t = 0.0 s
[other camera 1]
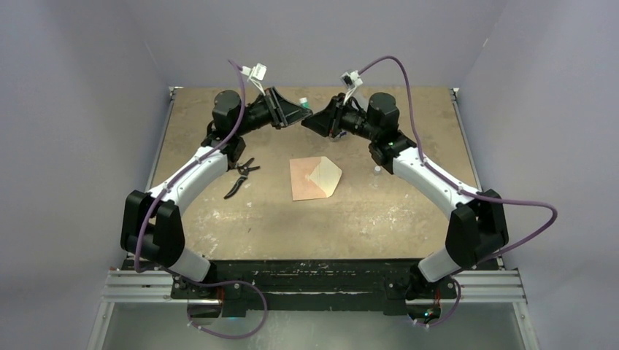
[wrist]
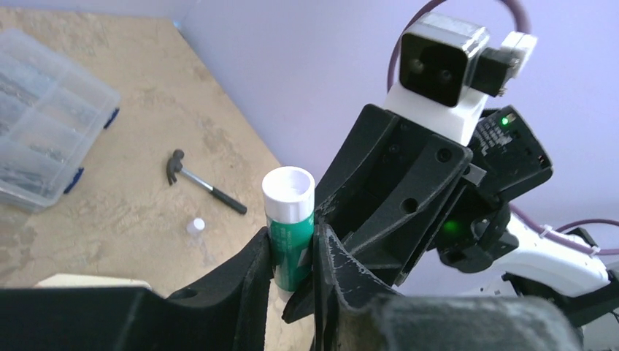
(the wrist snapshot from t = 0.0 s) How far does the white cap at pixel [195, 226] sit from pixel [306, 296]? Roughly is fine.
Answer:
38 cm.
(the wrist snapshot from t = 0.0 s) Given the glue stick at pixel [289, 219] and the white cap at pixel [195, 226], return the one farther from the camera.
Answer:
The white cap.
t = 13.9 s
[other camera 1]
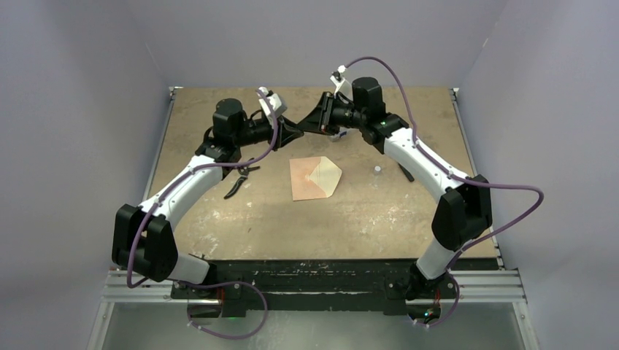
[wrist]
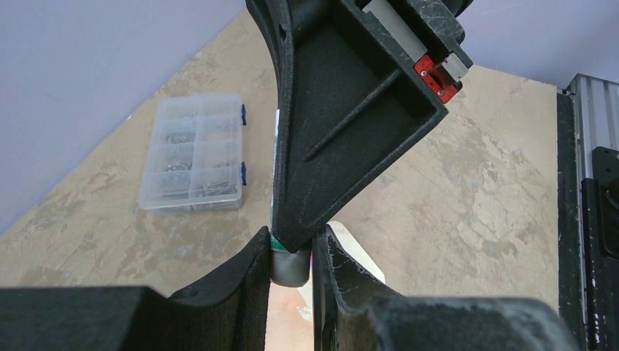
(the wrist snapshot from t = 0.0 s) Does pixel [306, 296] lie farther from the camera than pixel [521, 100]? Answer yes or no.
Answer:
No.
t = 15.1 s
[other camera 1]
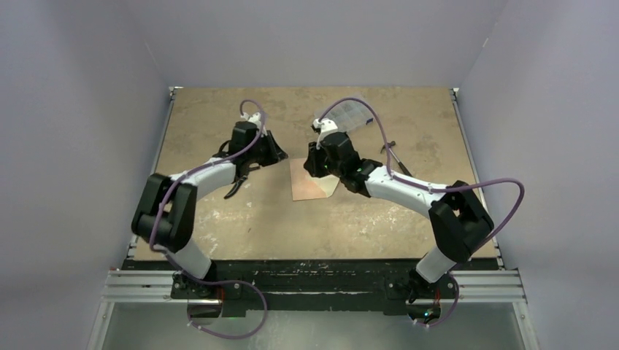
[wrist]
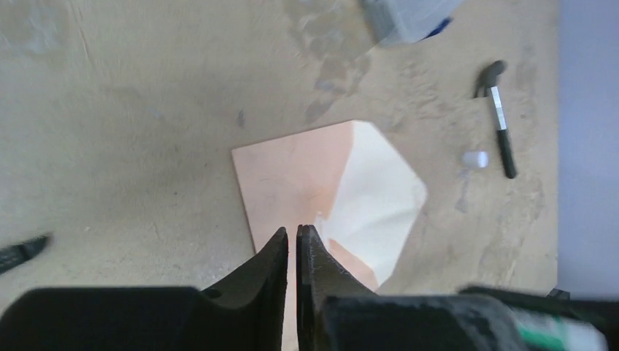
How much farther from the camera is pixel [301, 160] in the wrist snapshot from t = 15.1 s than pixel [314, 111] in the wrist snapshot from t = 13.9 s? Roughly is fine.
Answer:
12 cm.
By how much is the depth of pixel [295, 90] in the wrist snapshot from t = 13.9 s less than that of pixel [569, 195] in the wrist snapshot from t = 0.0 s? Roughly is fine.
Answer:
54 cm.
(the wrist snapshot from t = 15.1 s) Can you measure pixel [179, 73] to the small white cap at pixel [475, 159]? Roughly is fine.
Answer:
33 cm.
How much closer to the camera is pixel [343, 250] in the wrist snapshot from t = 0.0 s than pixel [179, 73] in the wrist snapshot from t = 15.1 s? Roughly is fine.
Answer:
8 cm.
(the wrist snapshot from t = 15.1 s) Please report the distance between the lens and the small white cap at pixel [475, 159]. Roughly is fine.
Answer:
37 cm.
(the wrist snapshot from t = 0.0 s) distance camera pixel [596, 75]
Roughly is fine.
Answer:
56 cm.
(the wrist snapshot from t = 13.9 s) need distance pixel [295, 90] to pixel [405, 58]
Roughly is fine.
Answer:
4 cm.
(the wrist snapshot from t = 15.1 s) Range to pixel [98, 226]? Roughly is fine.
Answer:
17 cm.
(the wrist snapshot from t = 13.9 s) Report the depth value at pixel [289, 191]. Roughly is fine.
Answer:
12 cm.
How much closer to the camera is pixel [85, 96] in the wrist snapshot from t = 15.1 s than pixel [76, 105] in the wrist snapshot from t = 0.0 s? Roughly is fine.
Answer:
24 cm.
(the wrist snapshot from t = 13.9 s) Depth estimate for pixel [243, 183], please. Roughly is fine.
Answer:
44 cm.
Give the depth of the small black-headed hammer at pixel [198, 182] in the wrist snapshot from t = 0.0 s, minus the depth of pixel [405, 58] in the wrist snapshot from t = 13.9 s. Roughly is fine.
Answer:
43 cm.
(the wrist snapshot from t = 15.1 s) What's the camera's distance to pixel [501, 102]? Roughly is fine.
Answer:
44 cm.
